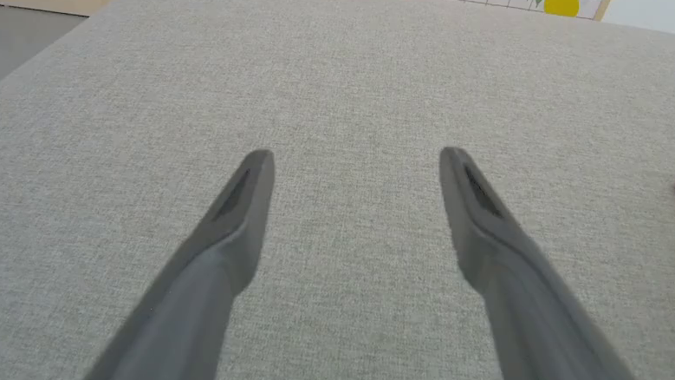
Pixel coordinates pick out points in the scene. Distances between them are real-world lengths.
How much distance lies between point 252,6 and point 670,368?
15.67 inches

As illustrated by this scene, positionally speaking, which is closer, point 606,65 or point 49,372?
point 49,372

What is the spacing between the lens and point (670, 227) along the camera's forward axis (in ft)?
0.75

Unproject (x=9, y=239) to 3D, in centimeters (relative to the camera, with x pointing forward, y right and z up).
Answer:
(21.2, -16.3, -2.5)

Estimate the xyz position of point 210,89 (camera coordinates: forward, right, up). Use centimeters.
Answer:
(29.1, -9.0, 7.1)

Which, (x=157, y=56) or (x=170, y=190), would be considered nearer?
(x=170, y=190)

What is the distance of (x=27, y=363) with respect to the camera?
17.9 cm

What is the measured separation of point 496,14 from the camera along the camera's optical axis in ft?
1.40

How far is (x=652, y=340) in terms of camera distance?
19.5cm

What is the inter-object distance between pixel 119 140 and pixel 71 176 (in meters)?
0.03

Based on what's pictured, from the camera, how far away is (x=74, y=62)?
0.32m

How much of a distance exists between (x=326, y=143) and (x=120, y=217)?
0.12 meters

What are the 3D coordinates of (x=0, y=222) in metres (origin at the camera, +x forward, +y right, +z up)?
(0.218, -0.174, -0.017)

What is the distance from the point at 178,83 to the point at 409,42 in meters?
0.19

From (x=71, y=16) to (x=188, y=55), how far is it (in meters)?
1.02

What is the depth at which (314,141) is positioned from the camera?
0.857 ft

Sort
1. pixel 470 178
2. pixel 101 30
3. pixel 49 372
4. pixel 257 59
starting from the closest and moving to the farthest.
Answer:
pixel 470 178, pixel 49 372, pixel 257 59, pixel 101 30

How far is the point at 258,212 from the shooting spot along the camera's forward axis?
0.10m

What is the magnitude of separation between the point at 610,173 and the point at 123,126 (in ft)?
0.99

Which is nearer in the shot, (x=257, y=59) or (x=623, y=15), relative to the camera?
(x=257, y=59)

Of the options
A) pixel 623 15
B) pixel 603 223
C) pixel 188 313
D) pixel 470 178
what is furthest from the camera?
pixel 623 15

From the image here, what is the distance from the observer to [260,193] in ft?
0.32

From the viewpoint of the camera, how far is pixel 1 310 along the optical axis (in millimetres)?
191
